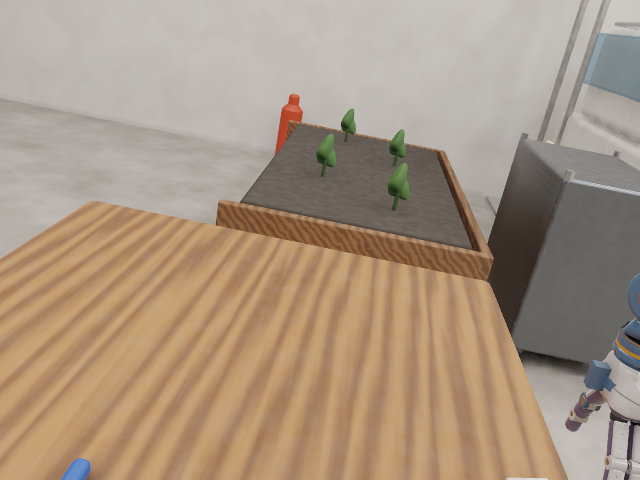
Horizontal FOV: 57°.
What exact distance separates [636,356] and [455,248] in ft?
6.568

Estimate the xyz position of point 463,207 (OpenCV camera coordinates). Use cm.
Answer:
(79.3, -17.9, 326.9)

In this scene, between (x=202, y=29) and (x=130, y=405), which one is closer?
(x=130, y=405)

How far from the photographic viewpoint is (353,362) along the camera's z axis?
108.5cm

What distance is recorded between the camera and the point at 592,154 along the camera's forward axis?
3.215 m

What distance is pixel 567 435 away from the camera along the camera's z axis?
242.8 centimetres

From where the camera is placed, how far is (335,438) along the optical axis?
0.886 metres

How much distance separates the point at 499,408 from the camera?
1034 mm

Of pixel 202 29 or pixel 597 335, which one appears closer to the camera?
pixel 597 335

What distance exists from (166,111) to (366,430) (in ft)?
17.503

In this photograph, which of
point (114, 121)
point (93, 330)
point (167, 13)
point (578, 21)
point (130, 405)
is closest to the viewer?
point (130, 405)

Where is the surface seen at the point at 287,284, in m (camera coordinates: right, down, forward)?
(-0.073, 0.100, 1.329)

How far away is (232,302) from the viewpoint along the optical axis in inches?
47.59

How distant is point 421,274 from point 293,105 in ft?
13.323

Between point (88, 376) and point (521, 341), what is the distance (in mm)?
2303

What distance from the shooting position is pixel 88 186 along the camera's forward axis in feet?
13.348

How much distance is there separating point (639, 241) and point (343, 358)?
2.005 meters

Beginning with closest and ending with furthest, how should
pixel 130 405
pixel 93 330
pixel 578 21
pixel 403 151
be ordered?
pixel 130 405 < pixel 93 330 < pixel 403 151 < pixel 578 21

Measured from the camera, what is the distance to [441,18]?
5.235 meters

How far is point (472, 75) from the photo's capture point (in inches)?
211.80

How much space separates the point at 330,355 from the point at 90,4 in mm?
5444

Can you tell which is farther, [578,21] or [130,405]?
[578,21]

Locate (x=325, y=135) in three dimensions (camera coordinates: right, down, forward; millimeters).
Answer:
(41, -771, 4367)
